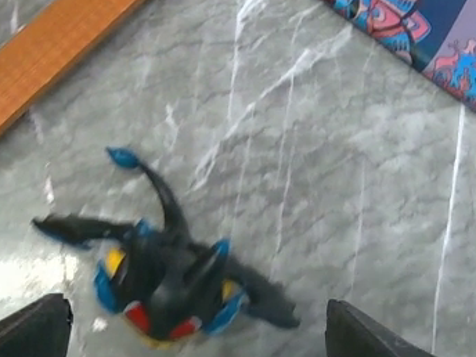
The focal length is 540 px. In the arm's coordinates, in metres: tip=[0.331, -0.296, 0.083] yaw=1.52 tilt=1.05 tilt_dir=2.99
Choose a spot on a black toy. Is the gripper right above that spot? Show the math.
Black toy: at (179, 287)
Going straight down, the gripper lands at: (191, 311)
Error right in the picture: about -0.003 m
Error up in the picture: about 0.007 m
Picture right, in the arm's axes = (cos(yaw), sin(yaw)) = (cos(1.52), sin(1.52)) = (0.051, 0.999)
Picture up, in the arm's axes = (-sin(yaw), cos(yaw)) = (-0.999, 0.051)
Move = error right * picture right + error up * picture up = -0.003 * (0.051, 0.999) + 0.007 * (-0.999, 0.051) = (-0.007, -0.003) m
Target = tip + move = (0.331, -0.296) + (-0.007, -0.003) = (0.324, -0.299) m
Distance to move = sqrt((-0.007)^2 + (-0.003)^2) = 0.008 m
Lined up (within 0.02 m)? 0.008 < 0.02, so yes
